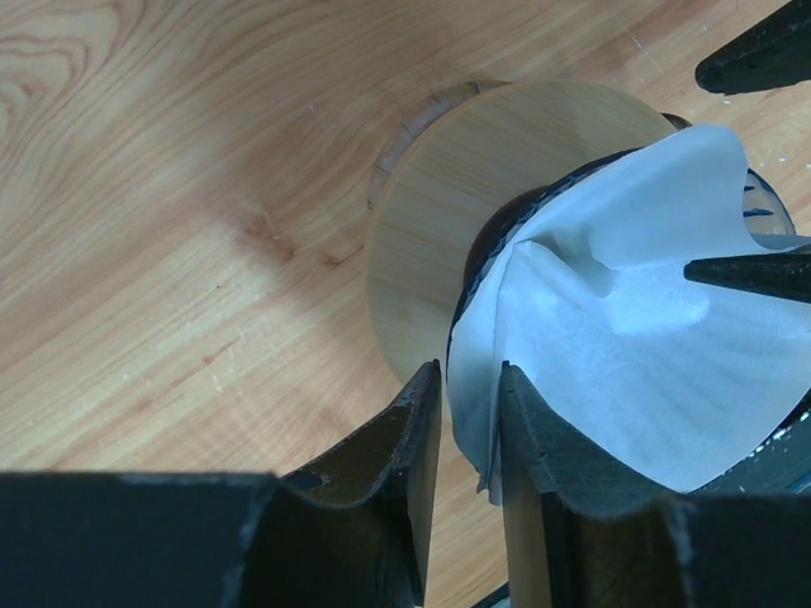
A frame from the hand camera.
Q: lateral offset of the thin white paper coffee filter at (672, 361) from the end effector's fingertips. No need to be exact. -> For the thin white paper coffee filter at (672, 361): 5 centimeters right.
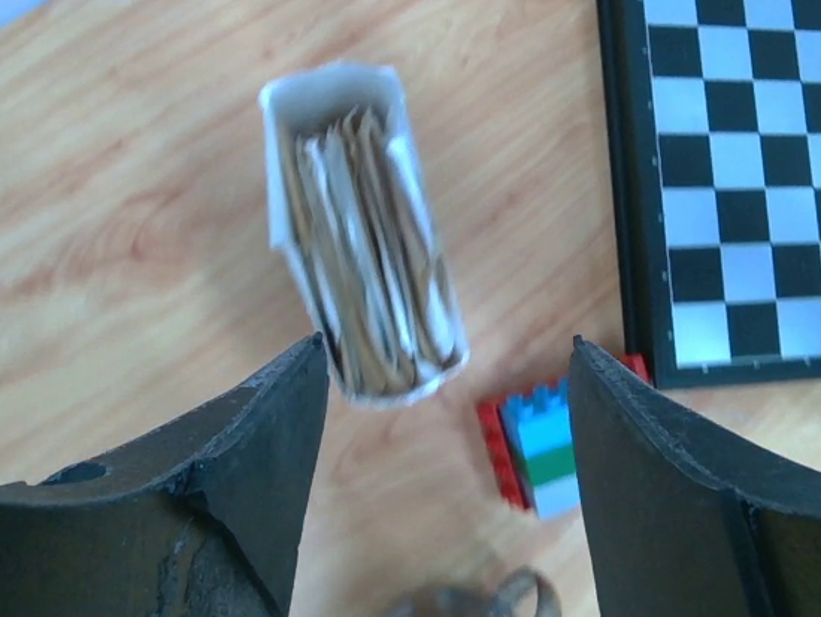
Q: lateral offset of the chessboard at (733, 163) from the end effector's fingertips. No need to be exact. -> For the chessboard at (733, 163): 18 centimeters right.
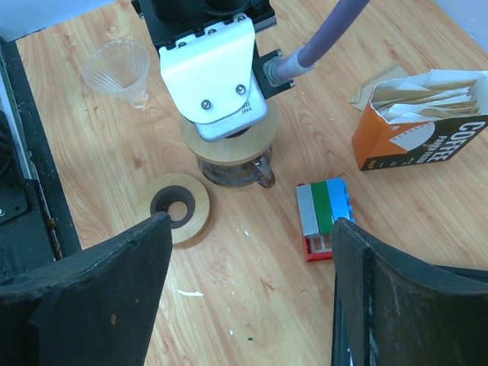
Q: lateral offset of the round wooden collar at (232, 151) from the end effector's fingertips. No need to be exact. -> For the round wooden collar at (232, 151): 3 centimeters left.
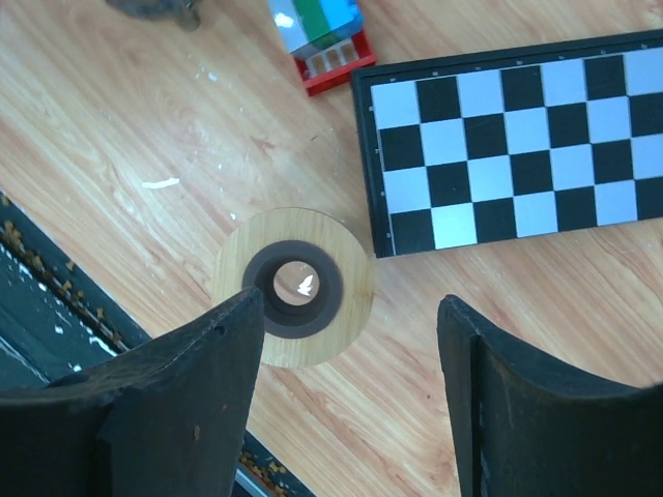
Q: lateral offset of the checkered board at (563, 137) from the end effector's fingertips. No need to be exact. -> For the checkered board at (563, 137): 17 centimeters right.
